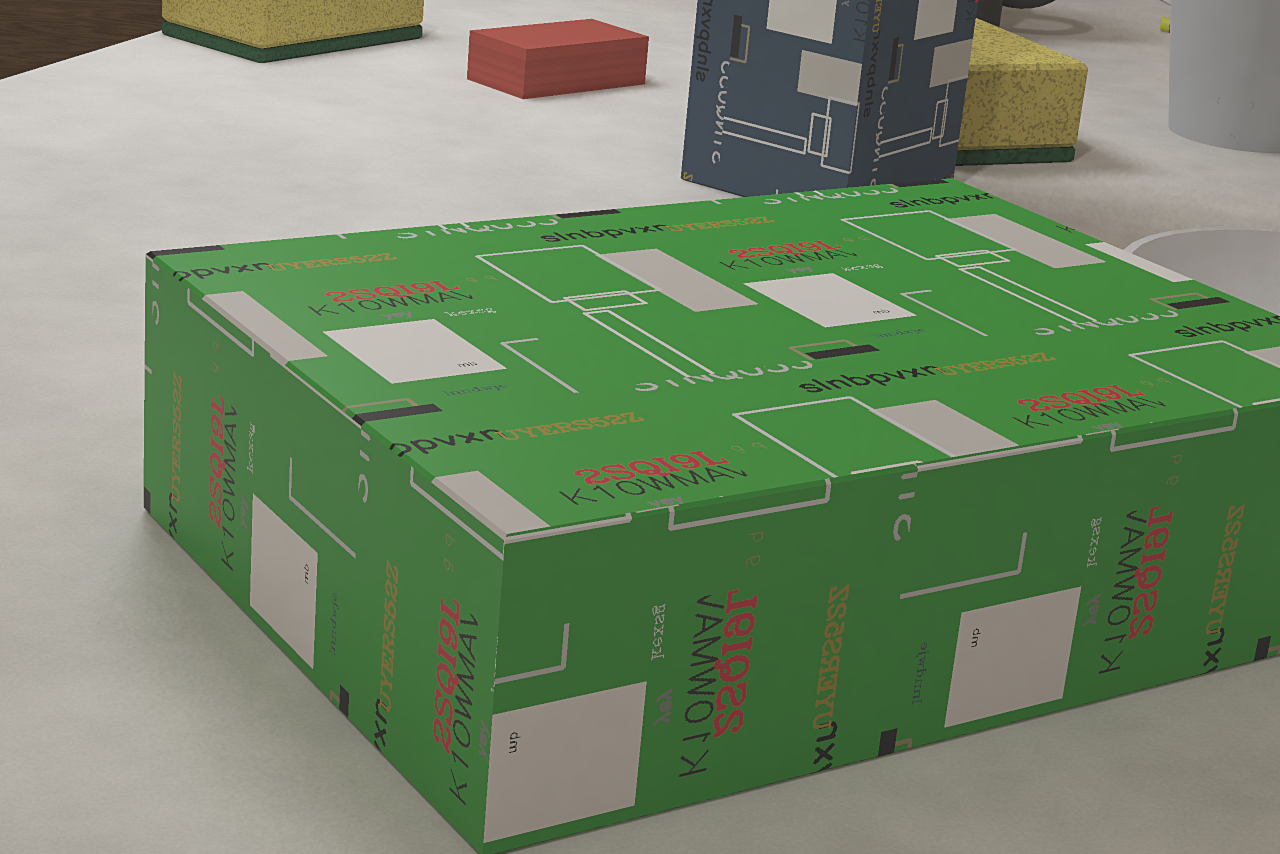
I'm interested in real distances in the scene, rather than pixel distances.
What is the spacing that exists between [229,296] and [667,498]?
129 mm

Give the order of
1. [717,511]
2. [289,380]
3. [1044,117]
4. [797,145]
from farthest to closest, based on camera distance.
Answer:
[1044,117], [797,145], [289,380], [717,511]

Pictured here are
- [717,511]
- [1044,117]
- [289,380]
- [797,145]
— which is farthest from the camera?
[1044,117]

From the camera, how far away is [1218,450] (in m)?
0.481

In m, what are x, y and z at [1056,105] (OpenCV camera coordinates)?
(0.164, -0.127, 0.913)

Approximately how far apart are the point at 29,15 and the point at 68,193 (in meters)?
2.912

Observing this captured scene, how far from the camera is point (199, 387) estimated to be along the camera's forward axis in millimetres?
499

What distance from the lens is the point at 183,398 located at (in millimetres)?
507

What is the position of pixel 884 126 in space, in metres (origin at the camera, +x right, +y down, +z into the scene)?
(0.086, -0.106, 0.816)

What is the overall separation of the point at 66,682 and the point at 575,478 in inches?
4.67

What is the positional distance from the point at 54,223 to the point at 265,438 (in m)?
0.296

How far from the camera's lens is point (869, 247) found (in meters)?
0.567

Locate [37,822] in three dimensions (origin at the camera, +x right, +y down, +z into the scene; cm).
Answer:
(-10.7, 7.0, 41.1)

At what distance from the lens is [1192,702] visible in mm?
493

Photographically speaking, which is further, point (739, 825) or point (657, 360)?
point (657, 360)

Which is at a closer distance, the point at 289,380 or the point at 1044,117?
the point at 289,380

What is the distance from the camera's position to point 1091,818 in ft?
1.456

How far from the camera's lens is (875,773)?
1.486 feet

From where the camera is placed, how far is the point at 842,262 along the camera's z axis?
1.814ft

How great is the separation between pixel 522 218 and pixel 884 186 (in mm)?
111

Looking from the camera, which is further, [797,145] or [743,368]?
[797,145]

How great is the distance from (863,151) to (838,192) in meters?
0.202

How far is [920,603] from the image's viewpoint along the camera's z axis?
0.449 metres
